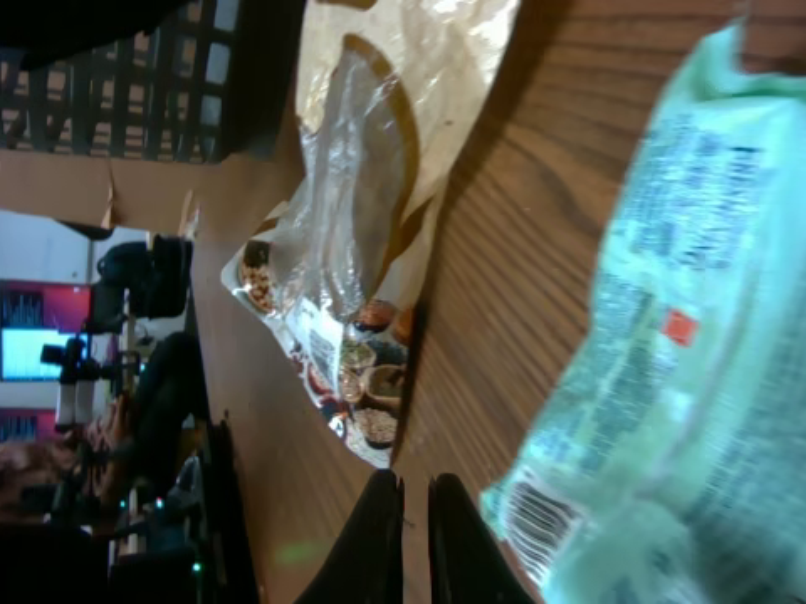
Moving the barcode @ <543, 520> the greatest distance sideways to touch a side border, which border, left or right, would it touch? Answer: left
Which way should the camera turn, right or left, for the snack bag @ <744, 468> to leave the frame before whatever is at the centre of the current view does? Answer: left
